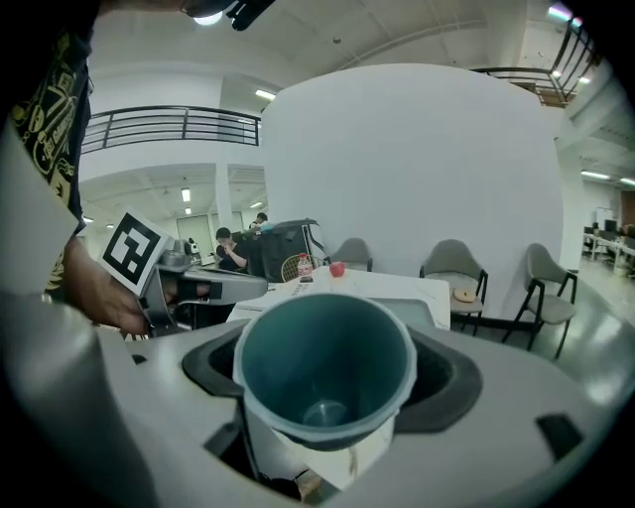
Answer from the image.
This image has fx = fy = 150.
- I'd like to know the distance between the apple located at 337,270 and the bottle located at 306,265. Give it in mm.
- 176 millimeters
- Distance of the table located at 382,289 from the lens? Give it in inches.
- 22.2 inches
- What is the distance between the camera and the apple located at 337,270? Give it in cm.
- 73.1 centimeters
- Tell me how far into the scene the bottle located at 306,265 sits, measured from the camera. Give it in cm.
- 64.2 centimeters
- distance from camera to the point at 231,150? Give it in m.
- 2.300 meters
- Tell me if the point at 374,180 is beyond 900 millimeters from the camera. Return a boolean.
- True
